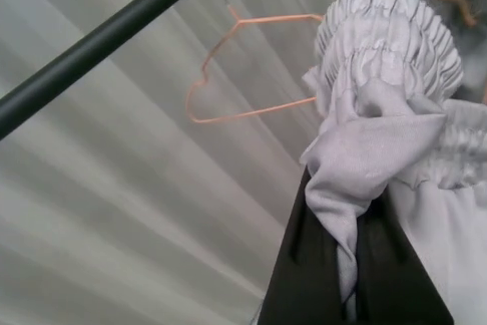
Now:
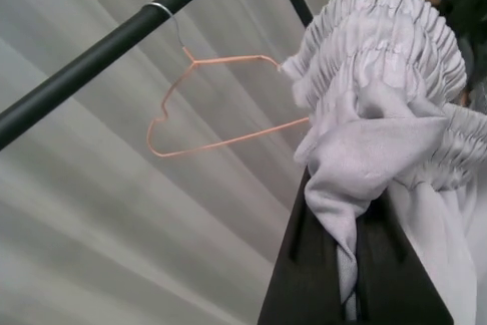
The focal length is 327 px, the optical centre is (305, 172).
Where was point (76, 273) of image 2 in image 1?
[109, 232]
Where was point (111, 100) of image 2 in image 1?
[146, 63]
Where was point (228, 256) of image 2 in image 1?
[253, 226]
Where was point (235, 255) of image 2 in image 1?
[260, 226]
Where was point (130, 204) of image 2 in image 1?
[161, 169]
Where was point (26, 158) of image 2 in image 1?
[64, 118]
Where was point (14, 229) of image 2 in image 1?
[53, 186]
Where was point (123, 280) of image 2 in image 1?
[152, 242]
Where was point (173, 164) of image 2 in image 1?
[204, 131]
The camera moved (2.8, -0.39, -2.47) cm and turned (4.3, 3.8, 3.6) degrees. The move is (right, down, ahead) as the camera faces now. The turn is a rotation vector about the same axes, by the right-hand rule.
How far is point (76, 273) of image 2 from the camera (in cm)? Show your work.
In image 1: (109, 232)
Lens distortion: small
Without the rotation = (109, 232) rotated by (-4.3, -3.8, -3.6) degrees = (79, 275)
Shift in x = 79 - 76 = 3 px, too small to triangulate
Depth by eye ≈ 93.4 cm
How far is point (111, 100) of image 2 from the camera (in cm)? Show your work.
In image 1: (146, 63)
Lens distortion: small
Without the rotation = (146, 63) rotated by (-4.3, -3.8, -3.6) degrees = (116, 97)
Shift in x = 116 - 111 = 5 px, too small to triangulate
Depth by eye ≈ 91.8 cm
